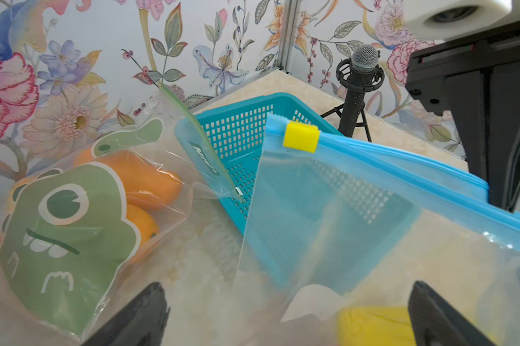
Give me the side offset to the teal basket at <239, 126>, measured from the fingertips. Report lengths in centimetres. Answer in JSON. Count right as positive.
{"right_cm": -9.9}
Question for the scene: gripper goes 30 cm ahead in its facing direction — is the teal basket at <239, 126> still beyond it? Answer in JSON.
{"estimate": true}
